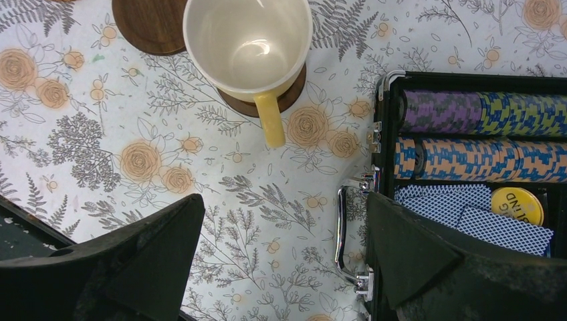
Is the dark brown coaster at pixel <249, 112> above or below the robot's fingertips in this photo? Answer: The dark brown coaster at pixel <249, 112> appears above the robot's fingertips in the photo.
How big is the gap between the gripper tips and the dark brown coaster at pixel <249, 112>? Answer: 6 in in a straight line.
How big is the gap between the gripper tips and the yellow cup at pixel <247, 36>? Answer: 7 in in a straight line.
